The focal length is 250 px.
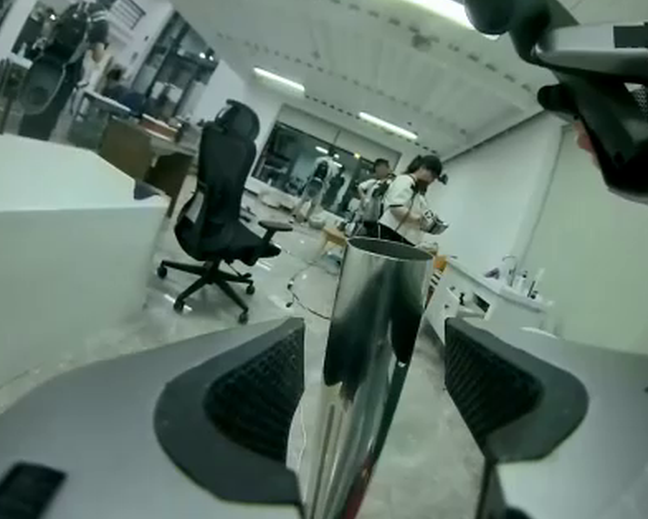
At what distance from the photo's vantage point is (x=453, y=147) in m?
3.857

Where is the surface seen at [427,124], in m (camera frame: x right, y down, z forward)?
(1.783, -2.346, 3.691)

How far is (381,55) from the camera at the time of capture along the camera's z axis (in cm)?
249.2

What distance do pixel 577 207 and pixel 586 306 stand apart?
0.850m

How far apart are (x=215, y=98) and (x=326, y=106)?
7.574 feet

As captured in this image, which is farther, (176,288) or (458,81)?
(458,81)

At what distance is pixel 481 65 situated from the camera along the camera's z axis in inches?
68.80

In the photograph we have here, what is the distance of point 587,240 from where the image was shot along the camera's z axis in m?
1.259

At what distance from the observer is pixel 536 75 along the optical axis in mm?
1434

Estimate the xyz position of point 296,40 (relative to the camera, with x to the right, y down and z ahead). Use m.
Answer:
(-0.587, -3.292, 2.957)

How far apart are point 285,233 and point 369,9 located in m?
3.222

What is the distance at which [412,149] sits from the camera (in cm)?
419.8

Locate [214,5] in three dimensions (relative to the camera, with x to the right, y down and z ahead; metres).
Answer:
(-1.954, -3.669, 2.552)

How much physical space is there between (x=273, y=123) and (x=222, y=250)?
13.747 ft

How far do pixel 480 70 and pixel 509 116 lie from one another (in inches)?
35.52

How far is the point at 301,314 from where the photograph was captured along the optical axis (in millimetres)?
1882

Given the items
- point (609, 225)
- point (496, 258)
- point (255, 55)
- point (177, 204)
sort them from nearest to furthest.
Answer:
point (609, 225), point (496, 258), point (177, 204), point (255, 55)

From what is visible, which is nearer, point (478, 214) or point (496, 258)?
point (496, 258)

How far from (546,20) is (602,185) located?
2.260 meters

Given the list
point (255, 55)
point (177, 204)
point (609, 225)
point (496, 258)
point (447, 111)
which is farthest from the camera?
point (255, 55)

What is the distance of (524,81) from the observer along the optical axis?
1622 millimetres

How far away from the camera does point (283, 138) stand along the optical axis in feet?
15.066
